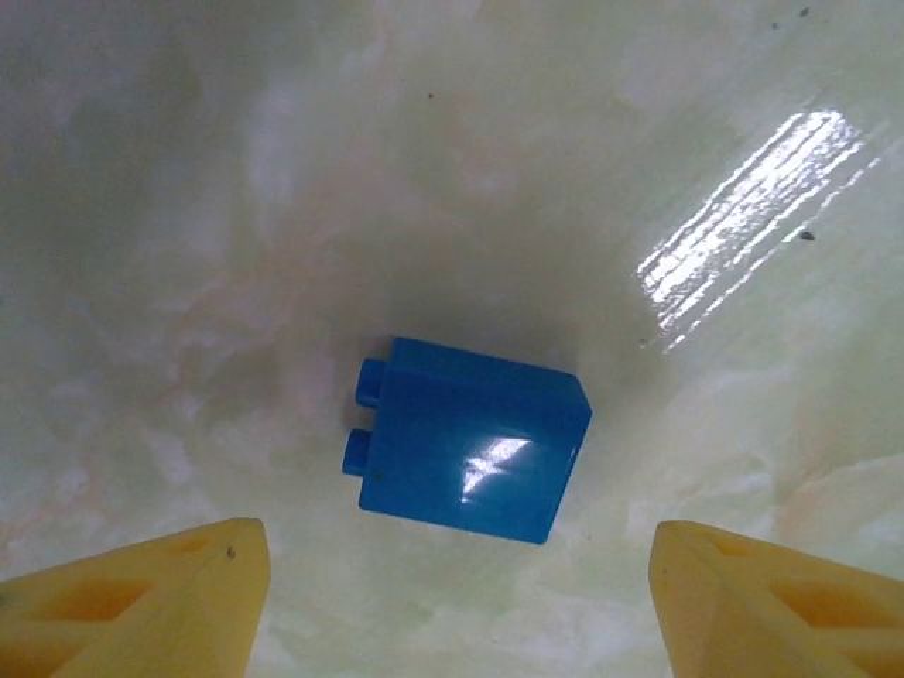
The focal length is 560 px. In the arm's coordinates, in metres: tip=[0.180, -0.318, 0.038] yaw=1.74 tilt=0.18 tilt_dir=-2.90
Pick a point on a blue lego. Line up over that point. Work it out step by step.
Blue lego: at (472, 445)
Where the gripper would land: (459, 477)
Offset right in the picture ≈ 0.002 m
Offset up in the picture ≈ 0.007 m
Picture right, in the arm's axes = (cos(yaw), sin(yaw)) = (cos(1.74), sin(1.74)) = (-0.168, 0.986)
Picture up, in the arm's axes = (-sin(yaw), cos(yaw)) = (-0.986, -0.168)
Move = offset right × picture right + offset up × picture up = 0.002 × (-0.168, 0.986) + 0.007 × (-0.986, -0.168) = (-0.007, 0.001) m
New position = tip + move = (0.180, -0.318) + (-0.007, 0.001) = (0.173, -0.317) m
Distance to move = √((-0.007)² + 0.001²) = 0.007 m
Lined up already (within 0.02 m)? 0.007 < 0.02, so yes
